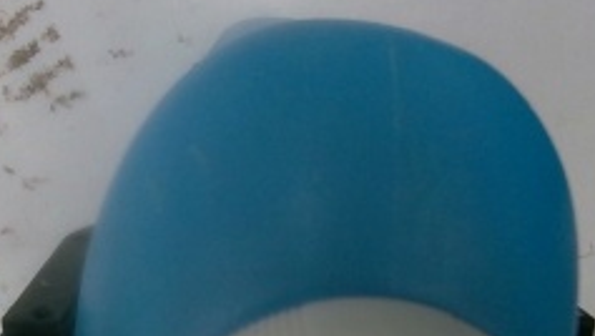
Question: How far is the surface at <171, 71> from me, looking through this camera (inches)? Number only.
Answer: 8.0

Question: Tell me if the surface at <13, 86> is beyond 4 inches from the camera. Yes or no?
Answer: yes

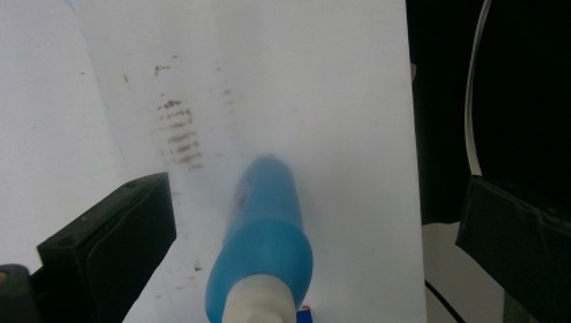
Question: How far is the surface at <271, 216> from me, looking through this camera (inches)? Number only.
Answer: 6.4

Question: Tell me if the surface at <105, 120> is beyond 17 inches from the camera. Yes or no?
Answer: no

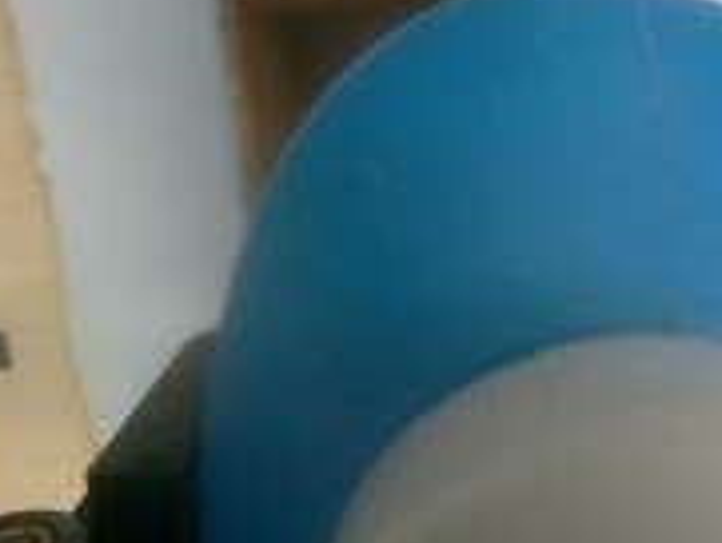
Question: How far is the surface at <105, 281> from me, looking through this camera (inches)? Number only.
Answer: 18.4

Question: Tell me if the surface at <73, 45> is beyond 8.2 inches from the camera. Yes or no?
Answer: yes

